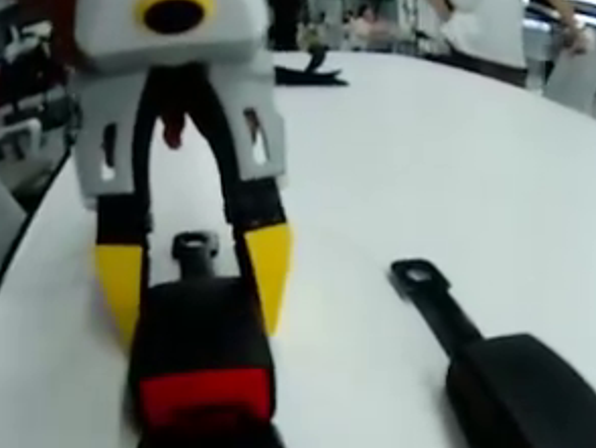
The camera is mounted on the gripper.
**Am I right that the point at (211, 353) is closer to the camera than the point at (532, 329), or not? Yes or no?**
Yes.

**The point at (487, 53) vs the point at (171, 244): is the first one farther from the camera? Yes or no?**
Yes.

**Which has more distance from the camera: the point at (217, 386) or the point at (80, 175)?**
The point at (80, 175).

